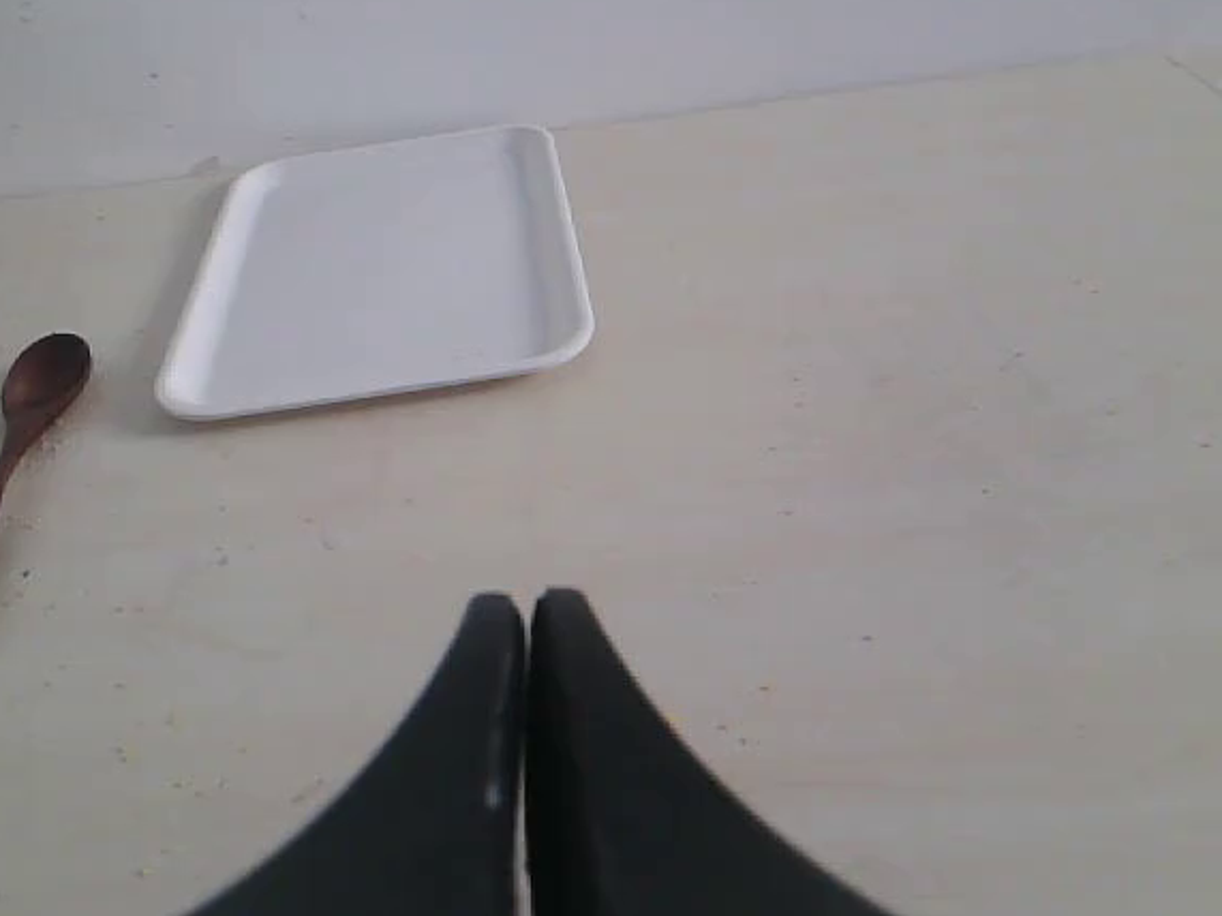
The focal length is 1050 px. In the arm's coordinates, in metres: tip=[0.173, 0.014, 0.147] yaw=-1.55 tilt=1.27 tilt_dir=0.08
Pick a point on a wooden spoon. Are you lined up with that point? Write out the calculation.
Wooden spoon: pixel (50, 371)
Going straight down, the gripper lands: below the image
Error right in the image ≈ -0.249 m
Error up in the image ≈ 0.316 m
Image right, in the arm's axes = (cos(yaw), sin(yaw)) = (cos(-1.55), sin(-1.55)) = (0.021, -1.000)
Image up, in the arm's axes = (-sin(yaw), cos(yaw)) = (1.000, 0.021)
Move = error right × image right + error up × image up = -0.249 × (0.021, -1.000) + 0.316 × (1.000, 0.021) = (0.311, 0.256) m
Goal = tip + move = (0.173, 0.014) + (0.311, 0.256) = (0.484, 0.270) m
Length of the move = √(0.311² + 0.256²) = 0.403 m
Lined up (within 0.02 m)? 0.403 ≥ 0.02, so no
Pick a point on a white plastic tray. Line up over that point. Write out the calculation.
White plastic tray: pixel (392, 268)
Going straight down, the gripper lands: below the image
Error right in the image ≈ -0.098 m
Error up in the image ≈ 0.390 m
Image right, in the arm's axes = (cos(yaw), sin(yaw)) = (cos(-1.55), sin(-1.55)) = (0.021, -1.000)
Image up, in the arm's axes = (-sin(yaw), cos(yaw)) = (1.000, 0.021)
Move = error right × image right + error up × image up = -0.098 × (0.021, -1.000) + 0.390 × (1.000, 0.021) = (0.388, 0.106) m
Goal = tip + move = (0.173, 0.014) + (0.388, 0.106) = (0.561, 0.120) m
Length of the move = √(0.388² + 0.106²) = 0.402 m
Already lined up (within 0.02 m)? 0.402 ≥ 0.02, so no
